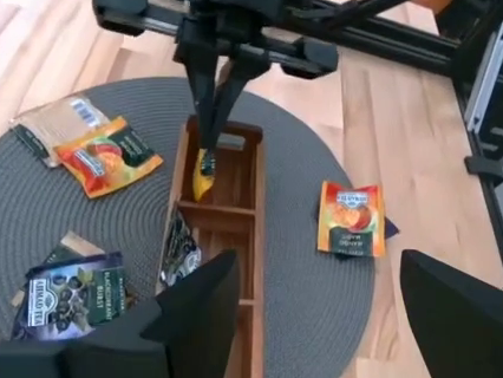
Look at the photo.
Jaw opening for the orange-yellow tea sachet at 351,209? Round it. That'd be about 7 cm.
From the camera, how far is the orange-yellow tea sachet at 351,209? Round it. Depth: 39 cm.
